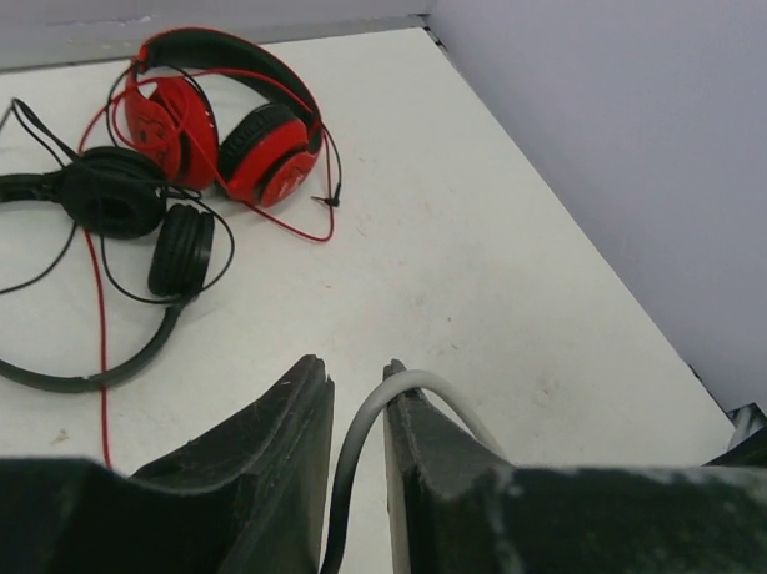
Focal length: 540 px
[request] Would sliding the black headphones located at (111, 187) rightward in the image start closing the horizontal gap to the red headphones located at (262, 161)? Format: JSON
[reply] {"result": "yes"}
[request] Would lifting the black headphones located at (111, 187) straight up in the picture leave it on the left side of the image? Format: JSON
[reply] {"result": "yes"}
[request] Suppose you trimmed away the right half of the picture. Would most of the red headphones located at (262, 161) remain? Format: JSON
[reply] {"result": "yes"}
